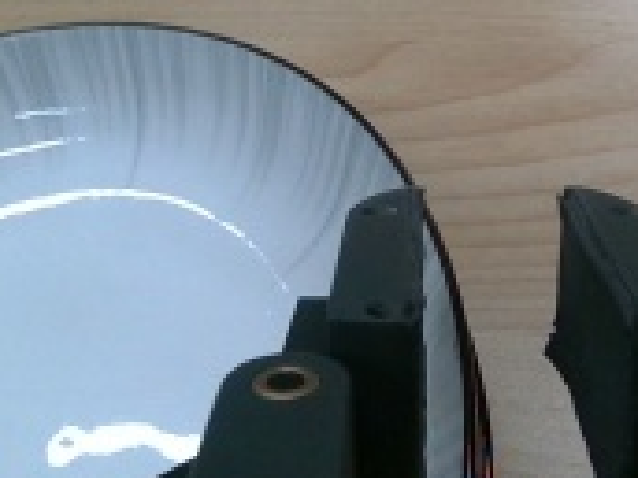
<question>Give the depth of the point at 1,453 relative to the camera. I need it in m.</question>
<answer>0.167</answer>
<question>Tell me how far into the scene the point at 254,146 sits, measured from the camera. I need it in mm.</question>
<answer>163</answer>
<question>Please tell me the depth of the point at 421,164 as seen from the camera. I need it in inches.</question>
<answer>7.6</answer>
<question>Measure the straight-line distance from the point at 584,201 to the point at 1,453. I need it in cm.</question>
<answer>12.6</answer>
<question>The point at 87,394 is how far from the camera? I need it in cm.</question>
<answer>16.8</answer>
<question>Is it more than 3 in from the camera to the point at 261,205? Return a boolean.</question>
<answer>True</answer>
